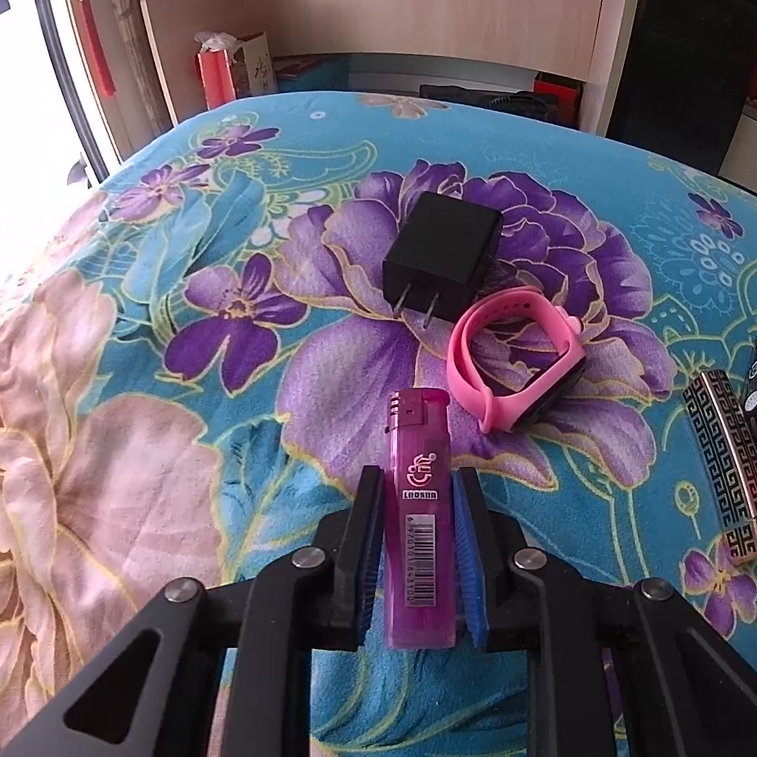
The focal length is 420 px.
the translucent purple plastic lighter at (419, 532) z distance from camera: 0.109 m
the pink silicone wristband at (499, 412) distance from viewpoint: 0.138 m
depth of the black wall charger cube at (441, 251): 0.167 m
the black wall charger cube at (441, 251) physical width: 0.040 m
